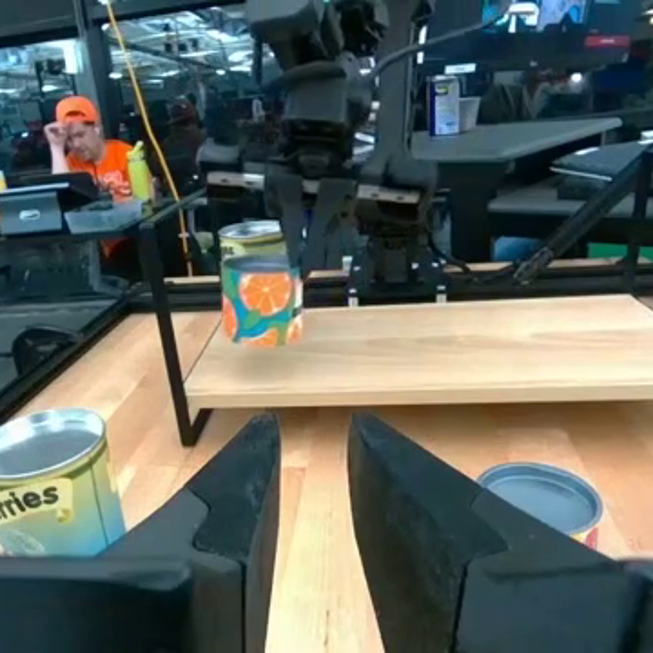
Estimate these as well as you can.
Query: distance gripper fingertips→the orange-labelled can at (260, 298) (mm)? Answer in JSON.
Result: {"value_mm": 339}
